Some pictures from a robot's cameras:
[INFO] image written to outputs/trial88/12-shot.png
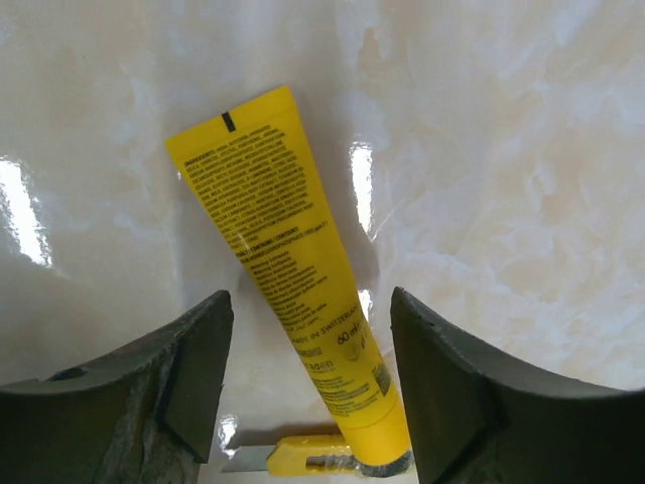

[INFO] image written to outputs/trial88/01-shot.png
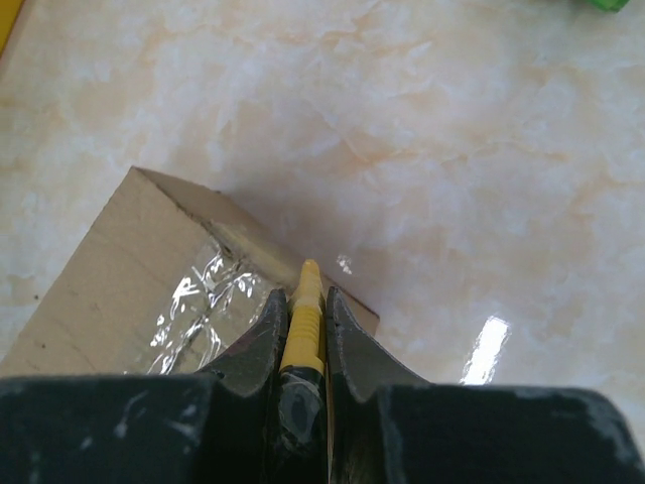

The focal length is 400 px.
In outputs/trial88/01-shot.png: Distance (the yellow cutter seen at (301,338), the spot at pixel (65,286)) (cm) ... 18.4
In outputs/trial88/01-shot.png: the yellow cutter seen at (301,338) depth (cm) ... 9.6
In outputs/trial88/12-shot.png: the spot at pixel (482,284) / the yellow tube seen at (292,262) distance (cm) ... 9.0
